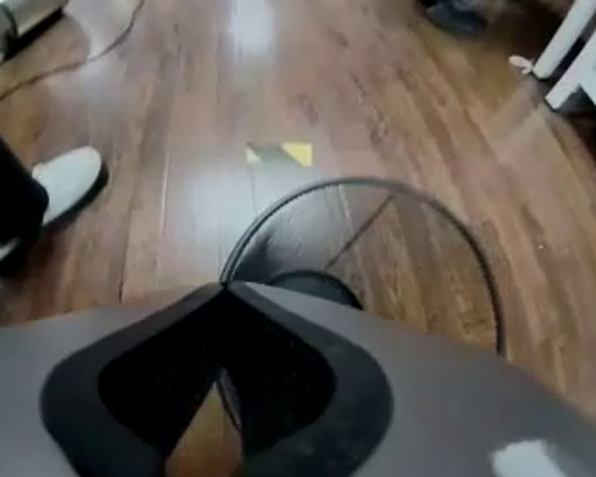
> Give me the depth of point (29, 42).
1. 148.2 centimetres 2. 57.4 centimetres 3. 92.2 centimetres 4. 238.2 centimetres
2
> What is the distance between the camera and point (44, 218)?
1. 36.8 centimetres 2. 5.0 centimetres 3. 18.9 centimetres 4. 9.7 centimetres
1
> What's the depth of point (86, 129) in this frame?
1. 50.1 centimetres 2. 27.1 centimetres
1
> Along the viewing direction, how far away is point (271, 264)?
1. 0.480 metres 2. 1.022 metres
1
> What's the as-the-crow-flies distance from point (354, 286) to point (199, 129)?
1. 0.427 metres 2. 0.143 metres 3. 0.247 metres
1
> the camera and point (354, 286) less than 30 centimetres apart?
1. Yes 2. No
2
